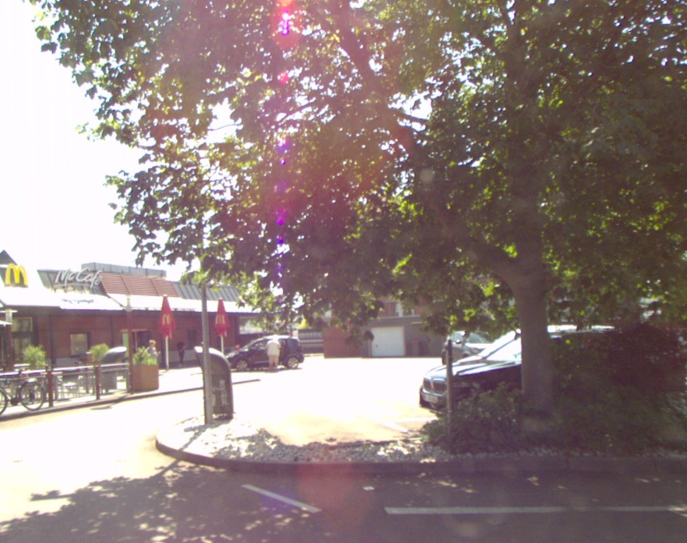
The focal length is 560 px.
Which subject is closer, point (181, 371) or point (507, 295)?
point (507, 295)

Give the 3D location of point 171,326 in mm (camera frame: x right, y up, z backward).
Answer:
(-8807, -2747, -27030)

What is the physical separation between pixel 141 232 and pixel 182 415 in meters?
6.35

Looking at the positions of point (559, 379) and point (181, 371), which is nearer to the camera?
point (559, 379)

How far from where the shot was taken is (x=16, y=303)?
21.7 meters

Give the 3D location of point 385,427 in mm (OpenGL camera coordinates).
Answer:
(771, -3098, -10897)

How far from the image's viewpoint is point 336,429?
1065 cm

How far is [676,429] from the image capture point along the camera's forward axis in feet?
25.2

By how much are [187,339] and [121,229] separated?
2742cm

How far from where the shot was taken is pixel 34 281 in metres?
24.2

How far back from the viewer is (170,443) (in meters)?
8.88

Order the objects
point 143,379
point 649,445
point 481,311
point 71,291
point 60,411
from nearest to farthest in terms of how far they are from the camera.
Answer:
1. point 649,445
2. point 481,311
3. point 60,411
4. point 143,379
5. point 71,291

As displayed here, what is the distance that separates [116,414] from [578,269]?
10602 mm

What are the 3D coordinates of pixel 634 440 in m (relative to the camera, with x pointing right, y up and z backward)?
(3.55, -2.12, -7.18)

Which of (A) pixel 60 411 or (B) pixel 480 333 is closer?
(B) pixel 480 333

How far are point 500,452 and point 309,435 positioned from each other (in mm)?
3824

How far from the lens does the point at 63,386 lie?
14.5m

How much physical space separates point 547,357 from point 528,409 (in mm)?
800

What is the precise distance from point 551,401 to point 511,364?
78 centimetres

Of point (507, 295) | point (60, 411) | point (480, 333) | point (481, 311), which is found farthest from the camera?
point (60, 411)

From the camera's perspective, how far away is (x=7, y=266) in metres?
23.6

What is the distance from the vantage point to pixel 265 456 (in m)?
7.77

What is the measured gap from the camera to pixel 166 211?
872 cm
